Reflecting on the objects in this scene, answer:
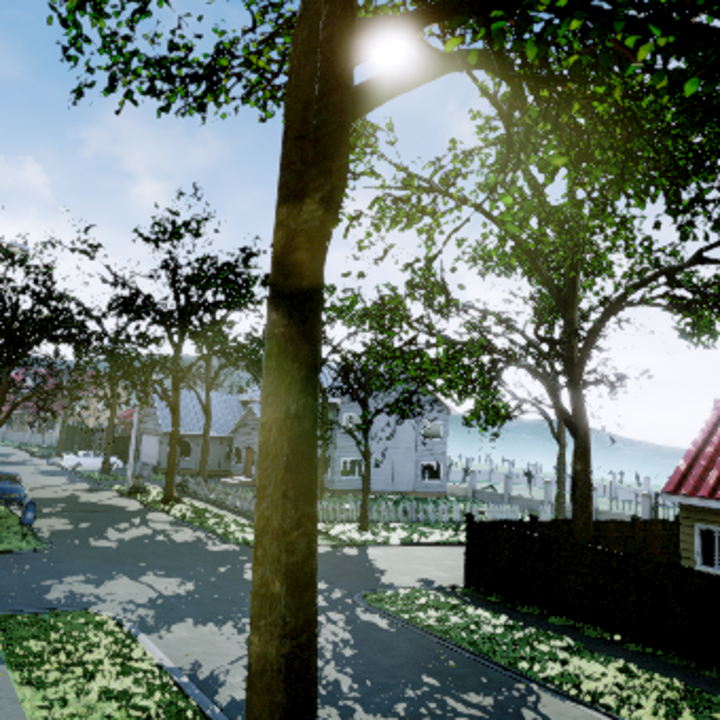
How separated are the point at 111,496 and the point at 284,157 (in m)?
34.8

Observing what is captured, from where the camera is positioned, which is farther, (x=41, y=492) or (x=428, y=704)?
(x=41, y=492)

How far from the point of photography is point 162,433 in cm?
5196

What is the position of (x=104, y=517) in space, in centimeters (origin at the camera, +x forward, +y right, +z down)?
(3024, -1171, 705)

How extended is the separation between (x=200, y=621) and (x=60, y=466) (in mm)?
41683

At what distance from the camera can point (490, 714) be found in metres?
13.2

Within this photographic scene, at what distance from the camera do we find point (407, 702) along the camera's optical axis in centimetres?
1328

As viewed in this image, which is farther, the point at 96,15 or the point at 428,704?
the point at 96,15

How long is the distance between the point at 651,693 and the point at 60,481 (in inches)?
1469

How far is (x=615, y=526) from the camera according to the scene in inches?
1089

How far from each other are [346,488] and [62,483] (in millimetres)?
18524

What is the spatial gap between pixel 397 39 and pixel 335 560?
22343 millimetres

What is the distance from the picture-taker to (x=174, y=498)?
121 ft

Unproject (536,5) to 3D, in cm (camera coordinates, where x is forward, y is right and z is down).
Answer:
(535, 137, -283)

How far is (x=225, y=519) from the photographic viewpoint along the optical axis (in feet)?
105

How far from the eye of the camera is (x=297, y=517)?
6.82 m

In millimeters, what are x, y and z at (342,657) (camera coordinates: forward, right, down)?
(15285, -524, 6300)

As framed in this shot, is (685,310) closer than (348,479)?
Yes

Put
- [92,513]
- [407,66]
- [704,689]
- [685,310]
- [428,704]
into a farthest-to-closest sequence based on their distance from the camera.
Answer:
[92,513] > [685,310] > [704,689] > [428,704] > [407,66]

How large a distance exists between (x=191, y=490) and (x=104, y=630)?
2805cm

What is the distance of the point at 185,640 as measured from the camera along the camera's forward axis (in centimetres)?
1513

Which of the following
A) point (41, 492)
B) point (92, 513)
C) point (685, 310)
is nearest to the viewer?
point (685, 310)

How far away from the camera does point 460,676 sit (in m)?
15.0
